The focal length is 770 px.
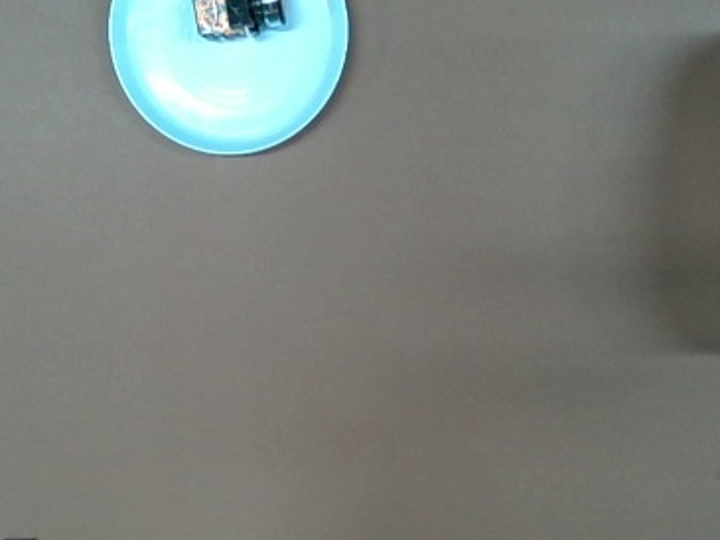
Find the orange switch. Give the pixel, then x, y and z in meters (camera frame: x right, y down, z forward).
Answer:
(239, 8), at (-0.091, -0.197, 0.579)

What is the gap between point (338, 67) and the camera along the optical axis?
0.60 metres

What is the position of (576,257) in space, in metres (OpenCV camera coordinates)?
(0.177, -0.010, 0.636)

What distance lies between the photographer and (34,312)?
0.63 metres

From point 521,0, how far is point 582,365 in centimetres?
29.9

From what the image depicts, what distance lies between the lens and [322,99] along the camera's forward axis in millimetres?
598

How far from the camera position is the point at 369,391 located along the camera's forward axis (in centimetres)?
64.8

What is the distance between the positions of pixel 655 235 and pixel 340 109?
27.6cm

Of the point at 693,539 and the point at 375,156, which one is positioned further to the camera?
the point at 693,539

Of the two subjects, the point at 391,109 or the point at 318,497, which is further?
the point at 318,497

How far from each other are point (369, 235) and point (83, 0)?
294 millimetres

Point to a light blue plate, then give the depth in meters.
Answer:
(251, 91), 0.606 meters

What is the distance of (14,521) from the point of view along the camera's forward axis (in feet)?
2.16

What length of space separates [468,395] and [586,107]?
0.828 feet

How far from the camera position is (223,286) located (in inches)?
24.90

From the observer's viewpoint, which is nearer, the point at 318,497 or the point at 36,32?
the point at 36,32

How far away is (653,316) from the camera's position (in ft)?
2.11

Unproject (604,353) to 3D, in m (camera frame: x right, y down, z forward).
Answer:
(0.204, 0.070, 0.648)

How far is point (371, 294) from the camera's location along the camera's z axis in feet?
2.09
